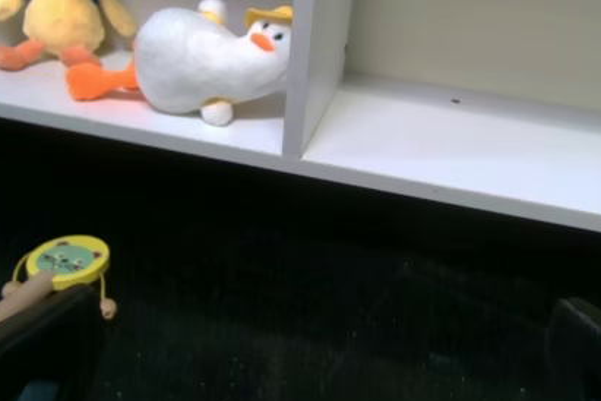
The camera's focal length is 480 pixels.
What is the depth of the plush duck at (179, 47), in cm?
34.8
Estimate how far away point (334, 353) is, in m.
0.288
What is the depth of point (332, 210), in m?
0.419
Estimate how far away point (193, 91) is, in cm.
34.4
